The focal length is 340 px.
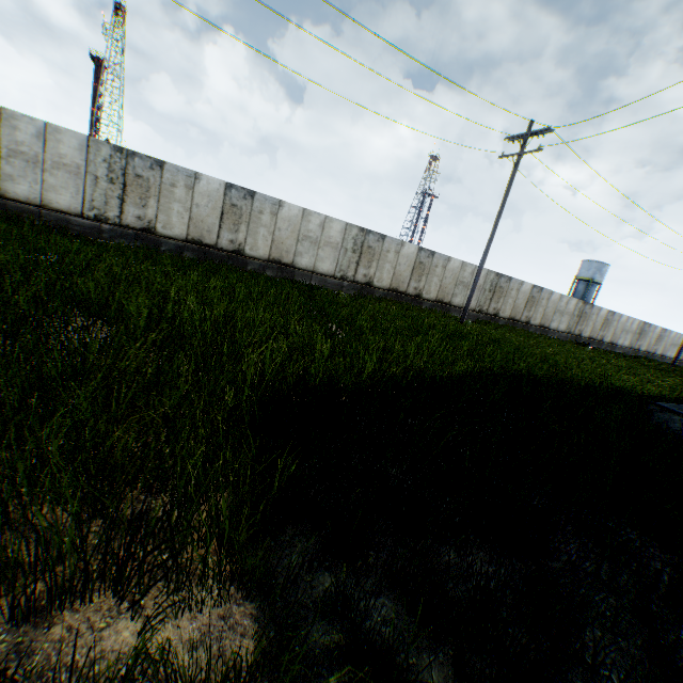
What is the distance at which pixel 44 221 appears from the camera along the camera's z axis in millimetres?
12289

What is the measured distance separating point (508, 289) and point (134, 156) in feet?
75.9

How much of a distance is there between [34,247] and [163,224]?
6377mm

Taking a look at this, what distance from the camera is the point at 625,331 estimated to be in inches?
1298

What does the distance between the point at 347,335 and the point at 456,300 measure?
55.2 feet

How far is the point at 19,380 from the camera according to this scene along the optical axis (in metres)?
2.68

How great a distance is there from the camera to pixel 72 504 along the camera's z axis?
1.47 m

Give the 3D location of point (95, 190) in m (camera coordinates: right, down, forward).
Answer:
(-9.48, -5.82, 13.16)

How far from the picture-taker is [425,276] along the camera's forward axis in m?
21.0

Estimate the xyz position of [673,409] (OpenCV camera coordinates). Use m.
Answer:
(6.73, 1.37, 6.91)

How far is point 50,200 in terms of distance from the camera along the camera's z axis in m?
12.7

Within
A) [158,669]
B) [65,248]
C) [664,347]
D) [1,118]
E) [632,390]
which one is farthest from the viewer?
[664,347]

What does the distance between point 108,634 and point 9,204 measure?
54.2 feet

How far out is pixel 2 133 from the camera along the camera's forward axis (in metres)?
11.7

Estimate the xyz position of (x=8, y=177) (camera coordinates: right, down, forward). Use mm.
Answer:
(-11772, -5782, 12055)

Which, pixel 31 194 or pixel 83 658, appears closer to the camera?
pixel 83 658

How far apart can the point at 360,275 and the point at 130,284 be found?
528 inches

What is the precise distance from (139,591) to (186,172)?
52.4 ft

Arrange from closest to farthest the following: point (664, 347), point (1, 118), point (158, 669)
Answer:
point (158, 669)
point (1, 118)
point (664, 347)

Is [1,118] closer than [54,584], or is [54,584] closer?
[54,584]

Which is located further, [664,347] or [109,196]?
[664,347]

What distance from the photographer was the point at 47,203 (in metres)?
12.7

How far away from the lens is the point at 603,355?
21953 mm
